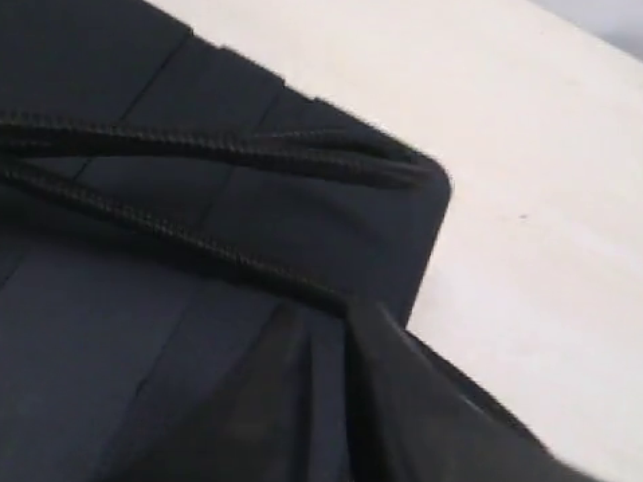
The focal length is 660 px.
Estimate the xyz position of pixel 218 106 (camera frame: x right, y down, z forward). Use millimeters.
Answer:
(-35, -46, 223)

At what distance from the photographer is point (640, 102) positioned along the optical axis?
1.377ft

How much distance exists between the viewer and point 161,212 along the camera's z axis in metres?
0.200

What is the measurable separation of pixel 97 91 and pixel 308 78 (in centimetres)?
14.4

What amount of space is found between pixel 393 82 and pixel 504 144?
68 millimetres

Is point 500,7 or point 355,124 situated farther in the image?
point 500,7

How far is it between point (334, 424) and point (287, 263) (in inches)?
1.93

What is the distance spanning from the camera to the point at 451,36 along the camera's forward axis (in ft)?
1.268

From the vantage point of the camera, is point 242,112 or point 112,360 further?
point 242,112

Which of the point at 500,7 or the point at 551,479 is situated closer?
the point at 551,479

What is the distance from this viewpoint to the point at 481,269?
12.36 inches

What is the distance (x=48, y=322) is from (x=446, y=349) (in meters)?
0.169

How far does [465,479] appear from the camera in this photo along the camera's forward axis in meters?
0.064

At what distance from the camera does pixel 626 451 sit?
297 mm

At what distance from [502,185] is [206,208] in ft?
0.625

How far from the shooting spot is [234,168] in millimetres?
216

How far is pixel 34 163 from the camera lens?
0.189m

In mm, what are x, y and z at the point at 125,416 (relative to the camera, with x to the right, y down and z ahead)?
(-50, 45, 173)

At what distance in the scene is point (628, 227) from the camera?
36.4cm

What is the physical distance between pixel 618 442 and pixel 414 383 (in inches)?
9.84

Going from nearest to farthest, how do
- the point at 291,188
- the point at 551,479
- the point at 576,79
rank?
1. the point at 551,479
2. the point at 291,188
3. the point at 576,79

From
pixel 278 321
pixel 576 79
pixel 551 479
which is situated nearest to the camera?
pixel 551 479

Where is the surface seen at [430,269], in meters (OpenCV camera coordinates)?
(0.049, 0.013, 0.304)
